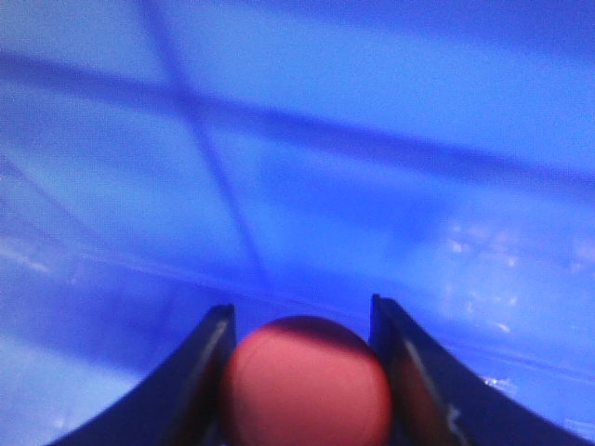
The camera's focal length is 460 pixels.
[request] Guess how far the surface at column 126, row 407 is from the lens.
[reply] It's about 3 inches away.
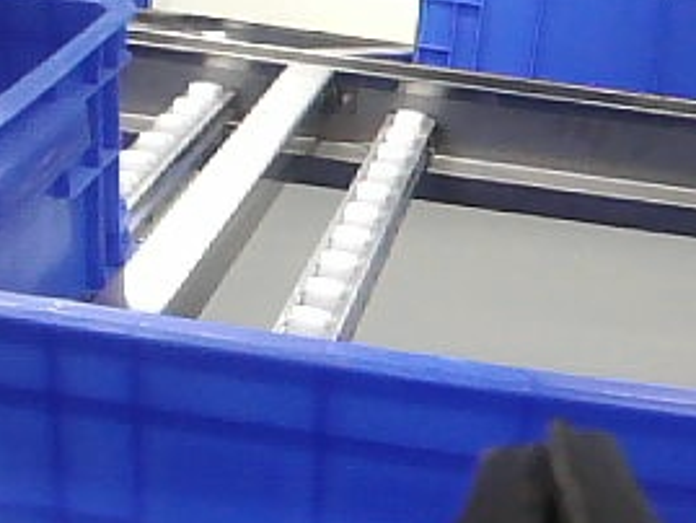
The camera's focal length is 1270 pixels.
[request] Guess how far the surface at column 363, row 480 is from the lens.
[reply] It's about 18 inches away.
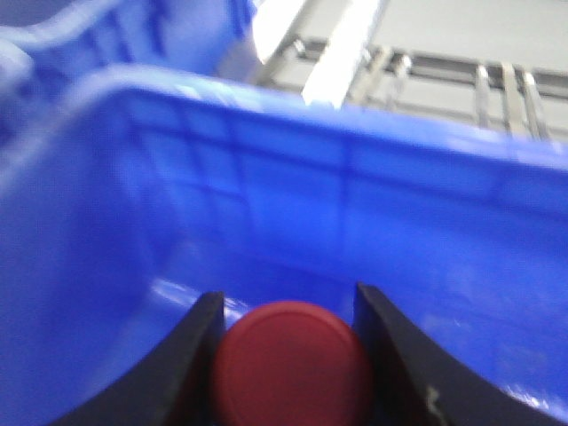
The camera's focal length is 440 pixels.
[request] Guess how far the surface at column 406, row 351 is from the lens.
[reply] It's about 3 inches away.
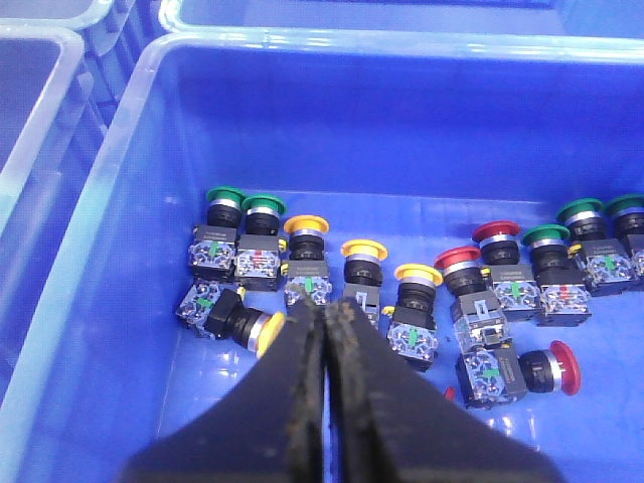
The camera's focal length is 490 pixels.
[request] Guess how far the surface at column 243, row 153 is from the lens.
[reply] It's about 16 inches away.
